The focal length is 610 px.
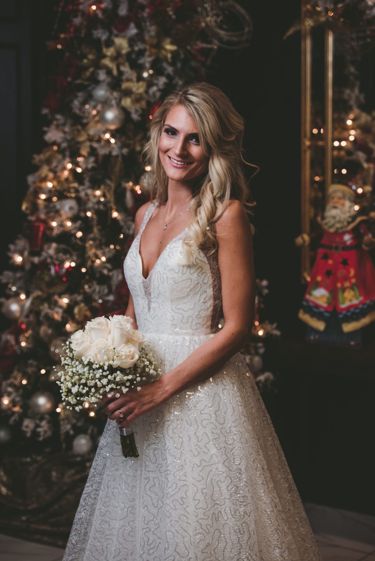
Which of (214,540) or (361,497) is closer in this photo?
(214,540)

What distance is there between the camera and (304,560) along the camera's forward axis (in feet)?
7.04

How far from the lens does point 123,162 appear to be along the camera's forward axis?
3297 mm

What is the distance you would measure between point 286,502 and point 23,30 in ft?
9.92

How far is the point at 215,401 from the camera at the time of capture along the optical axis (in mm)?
1994

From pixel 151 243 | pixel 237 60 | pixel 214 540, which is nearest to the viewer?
pixel 214 540

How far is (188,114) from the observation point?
2.05m

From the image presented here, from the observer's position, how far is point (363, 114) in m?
3.47

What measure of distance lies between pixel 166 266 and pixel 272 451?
760 millimetres

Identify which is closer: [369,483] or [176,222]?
[176,222]

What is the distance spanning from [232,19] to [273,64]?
34 centimetres

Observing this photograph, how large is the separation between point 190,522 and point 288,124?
2479mm

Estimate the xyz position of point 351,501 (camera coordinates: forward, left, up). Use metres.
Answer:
(3.52, -0.95, -1.28)

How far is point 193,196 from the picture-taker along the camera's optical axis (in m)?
2.20

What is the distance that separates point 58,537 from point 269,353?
149 cm

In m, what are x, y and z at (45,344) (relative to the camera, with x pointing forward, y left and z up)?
(3.38, 0.79, -0.36)

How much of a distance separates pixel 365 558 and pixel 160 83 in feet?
8.56

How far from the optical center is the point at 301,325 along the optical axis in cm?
373

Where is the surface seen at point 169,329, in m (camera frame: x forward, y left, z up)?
(2.12, 0.06, -0.17)

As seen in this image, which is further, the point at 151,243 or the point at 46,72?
the point at 46,72

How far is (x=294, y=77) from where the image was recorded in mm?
3574

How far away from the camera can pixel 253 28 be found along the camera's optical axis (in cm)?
339

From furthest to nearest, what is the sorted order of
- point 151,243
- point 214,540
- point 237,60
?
point 237,60, point 151,243, point 214,540
